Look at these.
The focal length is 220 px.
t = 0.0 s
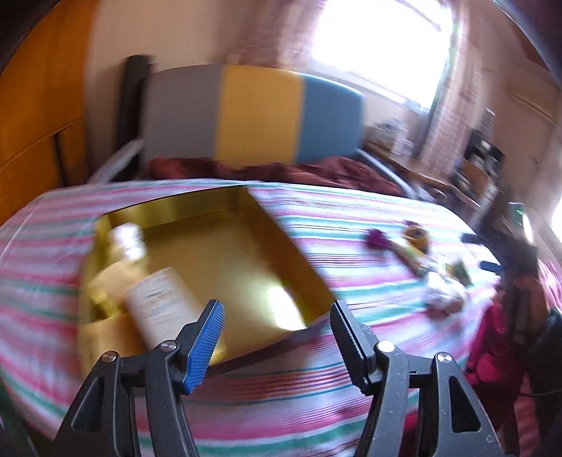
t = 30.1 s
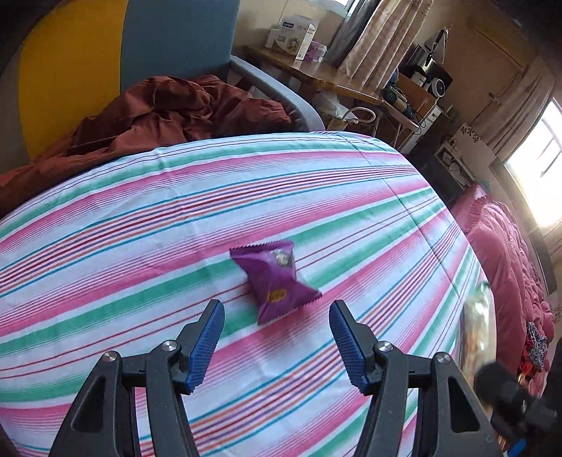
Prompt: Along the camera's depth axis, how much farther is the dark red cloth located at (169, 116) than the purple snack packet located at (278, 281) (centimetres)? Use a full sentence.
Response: The depth of the dark red cloth located at (169, 116) exceeds that of the purple snack packet located at (278, 281) by 15.4 cm.

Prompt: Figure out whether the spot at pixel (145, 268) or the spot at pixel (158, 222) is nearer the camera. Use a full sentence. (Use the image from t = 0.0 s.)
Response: Measured from the camera, the closer of the spot at pixel (158, 222) and the spot at pixel (145, 268) is the spot at pixel (145, 268).

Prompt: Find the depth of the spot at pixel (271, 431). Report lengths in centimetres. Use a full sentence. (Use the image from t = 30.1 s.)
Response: Measured from the camera, the spot at pixel (271, 431) is 11.4 cm away.

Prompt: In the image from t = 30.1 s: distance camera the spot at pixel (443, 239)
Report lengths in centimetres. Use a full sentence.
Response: The range from the camera to the spot at pixel (443, 239) is 32.2 cm.

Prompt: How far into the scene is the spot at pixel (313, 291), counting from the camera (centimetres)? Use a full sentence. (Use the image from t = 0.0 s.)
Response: The spot at pixel (313, 291) is at a depth of 26.3 cm.

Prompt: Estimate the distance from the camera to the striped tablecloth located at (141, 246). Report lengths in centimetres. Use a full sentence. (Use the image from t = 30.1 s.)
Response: The depth of the striped tablecloth located at (141, 246) is 15.4 cm.

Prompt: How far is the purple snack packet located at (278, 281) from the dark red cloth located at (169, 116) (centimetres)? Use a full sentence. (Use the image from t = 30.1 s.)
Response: From the purple snack packet located at (278, 281) to the dark red cloth located at (169, 116) it is 35.2 cm.

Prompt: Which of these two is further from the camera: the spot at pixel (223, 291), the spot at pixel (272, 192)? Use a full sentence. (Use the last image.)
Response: Of the spot at pixel (223, 291) and the spot at pixel (272, 192), the one farther from the camera is the spot at pixel (272, 192).

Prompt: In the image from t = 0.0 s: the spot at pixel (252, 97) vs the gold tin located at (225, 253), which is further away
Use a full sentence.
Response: Depth comparison of the spot at pixel (252, 97) and the gold tin located at (225, 253): the farther is the spot at pixel (252, 97).

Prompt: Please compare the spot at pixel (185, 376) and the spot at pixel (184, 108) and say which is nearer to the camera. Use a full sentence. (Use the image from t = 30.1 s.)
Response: Looking at the spot at pixel (185, 376) and the spot at pixel (184, 108), what sits nearer the lens is the spot at pixel (185, 376).

